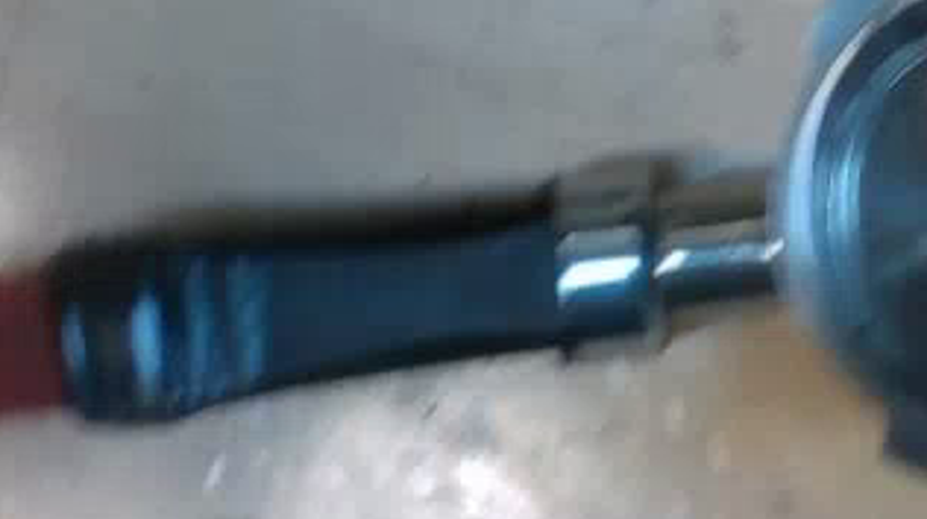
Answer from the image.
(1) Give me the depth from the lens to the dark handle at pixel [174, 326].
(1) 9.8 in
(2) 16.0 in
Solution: 1
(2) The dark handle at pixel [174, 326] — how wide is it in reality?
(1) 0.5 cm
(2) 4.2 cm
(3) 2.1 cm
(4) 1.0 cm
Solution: 3
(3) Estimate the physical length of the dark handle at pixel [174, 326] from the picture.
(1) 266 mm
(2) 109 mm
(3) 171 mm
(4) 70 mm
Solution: 4
